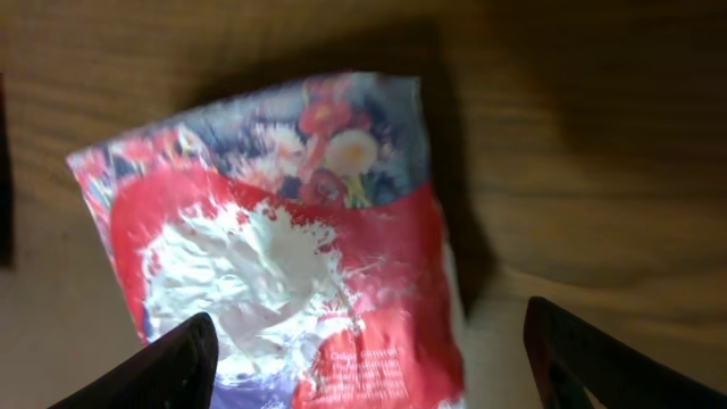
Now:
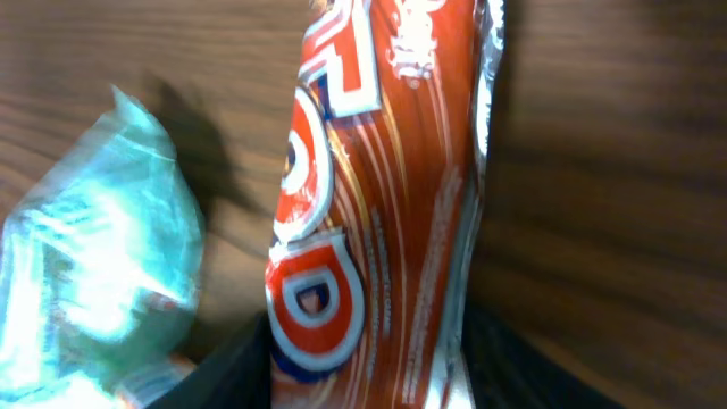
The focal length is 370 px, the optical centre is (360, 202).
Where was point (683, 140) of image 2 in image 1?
[56, 92]
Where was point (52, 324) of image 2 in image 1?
out of view
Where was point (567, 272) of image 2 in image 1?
[40, 148]
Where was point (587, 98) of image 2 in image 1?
[27, 74]
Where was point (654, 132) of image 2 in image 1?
[48, 89]
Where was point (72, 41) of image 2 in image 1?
out of view
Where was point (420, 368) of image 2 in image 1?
out of view
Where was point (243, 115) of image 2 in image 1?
out of view
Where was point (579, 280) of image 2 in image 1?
[44, 151]
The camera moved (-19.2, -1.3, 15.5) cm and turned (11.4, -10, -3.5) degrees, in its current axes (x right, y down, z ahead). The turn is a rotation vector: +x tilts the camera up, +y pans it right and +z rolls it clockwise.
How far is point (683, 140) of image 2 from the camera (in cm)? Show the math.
Same point in image 1: (56, 92)
Lens distortion: small
Corrected for the turn = (56, 92) rotated by (-11.4, 10, 3.5) degrees = (164, 163)
Parallax in x = 164 − 683 = -519 px
Pixels from centre = 164 − 360 = -196 px
Depth = (focal length × move right − pixels from centre × move ahead) ÷ parallax = (370 × (-19.2) − (-196) × 15.5) ÷ (-519) = (-7104 − (-3038)) ÷ (-519) = -4066 ÷ (-519) = 7.8 cm
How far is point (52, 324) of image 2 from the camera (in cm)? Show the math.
Same point in image 1: out of view, so can't triangulate
Depth by eye ≈ 10.8 cm
